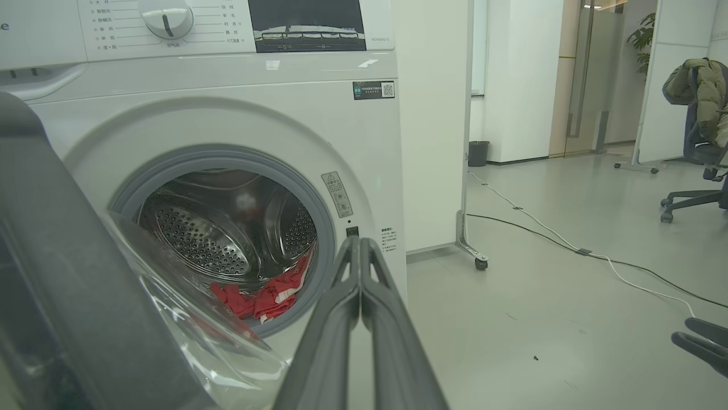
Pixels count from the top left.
In terms of distance to the camera, between point (466,117) and point (521,145) the larger belongs to point (521,145).
Comparing point (521,118) and point (459,84), the more distant object is point (521,118).
The Euclidean distance from point (521,145) to point (466,117) measures 2.24 m.
Measured in 3D, the distance from point (549,32) to point (121,184) is 3.43 m.
The straight-line distance between point (459,84) and point (521,118) is 2.22 m.
The image puts point (121,184) at a depth of 0.32 m.
The distance between the lens and point (556,28) is 2.52 m.
As far as I can tell, point (549,32) is 2.52 m from the camera.
